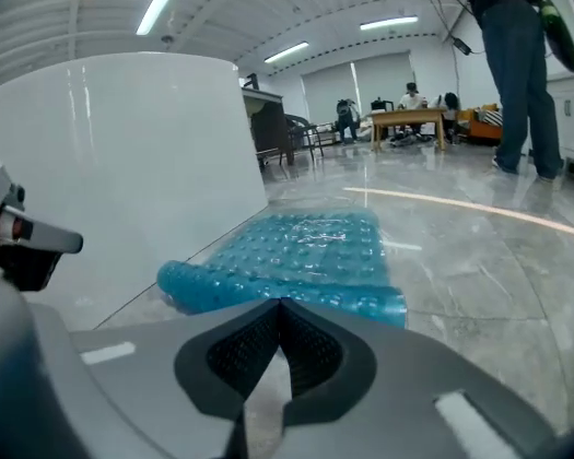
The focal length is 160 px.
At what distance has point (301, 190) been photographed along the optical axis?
782 mm

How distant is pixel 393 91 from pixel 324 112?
2133mm

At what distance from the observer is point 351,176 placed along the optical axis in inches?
33.10

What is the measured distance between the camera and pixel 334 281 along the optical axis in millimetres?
262

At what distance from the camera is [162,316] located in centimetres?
24.8

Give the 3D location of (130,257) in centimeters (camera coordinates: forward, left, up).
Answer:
(29.3, 35.8, -6.9)

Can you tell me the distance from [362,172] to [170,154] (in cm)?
93.2

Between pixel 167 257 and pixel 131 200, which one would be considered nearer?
pixel 131 200

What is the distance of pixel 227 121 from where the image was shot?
462 millimetres

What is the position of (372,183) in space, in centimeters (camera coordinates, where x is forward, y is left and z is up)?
(68.4, -38.6, 20.6)

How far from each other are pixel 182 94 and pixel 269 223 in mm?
457

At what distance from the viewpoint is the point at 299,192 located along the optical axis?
2.489ft

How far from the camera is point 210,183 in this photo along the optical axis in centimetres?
44.9

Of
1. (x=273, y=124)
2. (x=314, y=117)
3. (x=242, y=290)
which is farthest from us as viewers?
(x=314, y=117)

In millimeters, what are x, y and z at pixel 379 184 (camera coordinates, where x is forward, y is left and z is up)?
(652, -405, 193)

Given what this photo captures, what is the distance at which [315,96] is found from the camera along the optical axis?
432.4 cm

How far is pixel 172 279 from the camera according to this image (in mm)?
256

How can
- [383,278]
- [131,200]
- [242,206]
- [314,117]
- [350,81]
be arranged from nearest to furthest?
[383,278] < [131,200] < [242,206] < [350,81] < [314,117]

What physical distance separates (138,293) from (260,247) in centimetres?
33.0

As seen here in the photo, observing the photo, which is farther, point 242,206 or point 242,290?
point 242,206

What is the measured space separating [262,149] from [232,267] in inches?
71.77

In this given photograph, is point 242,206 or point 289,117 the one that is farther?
point 289,117

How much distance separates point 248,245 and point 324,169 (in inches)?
37.59
